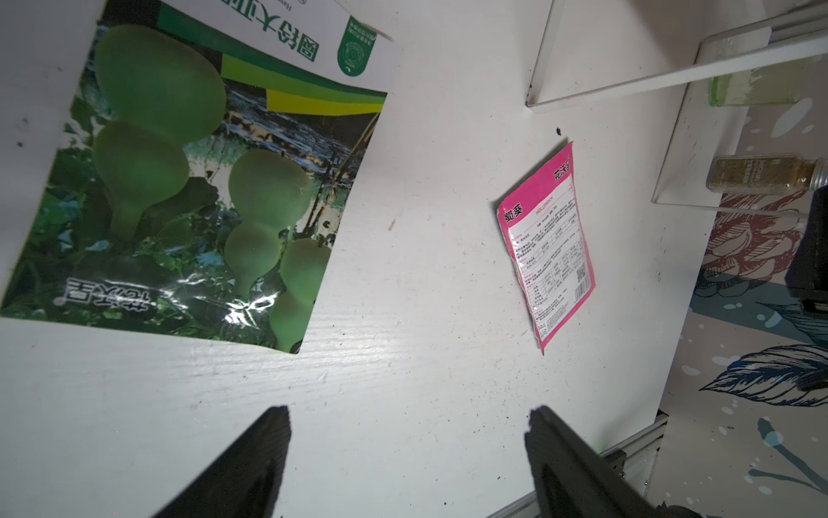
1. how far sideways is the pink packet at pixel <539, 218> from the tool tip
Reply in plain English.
0.120 m to the right.
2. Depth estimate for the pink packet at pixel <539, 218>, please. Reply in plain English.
The depth is 0.267 m.
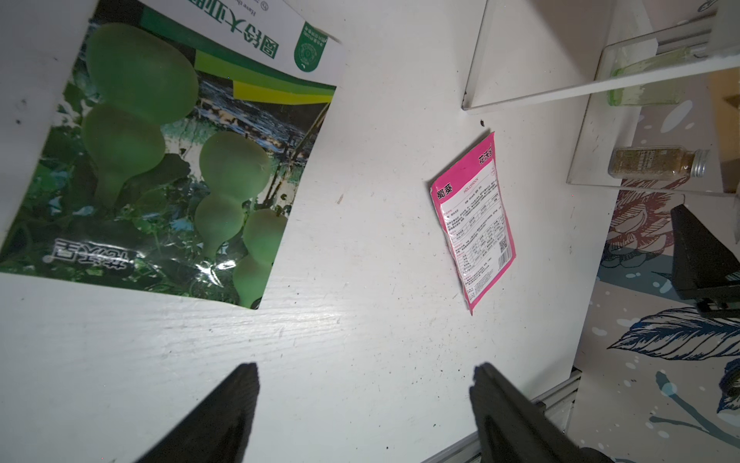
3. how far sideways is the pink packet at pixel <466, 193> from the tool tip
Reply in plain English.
0.109 m to the right.
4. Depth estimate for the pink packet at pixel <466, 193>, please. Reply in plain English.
The depth is 0.281 m.
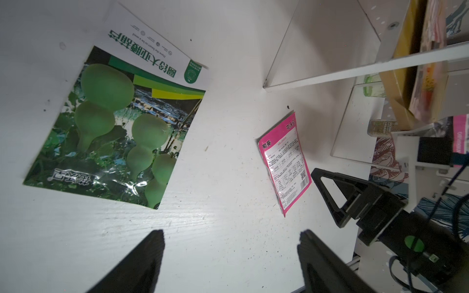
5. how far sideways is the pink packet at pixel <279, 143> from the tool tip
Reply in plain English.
0.090 m to the right.
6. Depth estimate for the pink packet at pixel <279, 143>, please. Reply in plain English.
The depth is 0.312 m.
